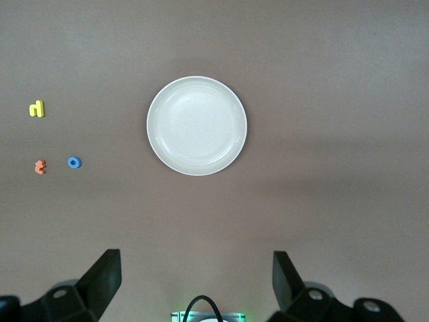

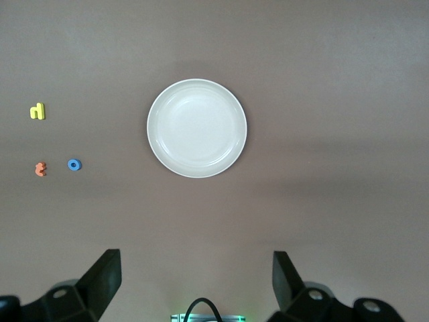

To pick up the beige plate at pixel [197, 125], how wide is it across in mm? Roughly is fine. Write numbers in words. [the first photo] one hundred ninety-nine millimetres
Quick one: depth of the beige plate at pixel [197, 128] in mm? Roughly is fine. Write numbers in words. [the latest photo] five hundred thirty-seven millimetres
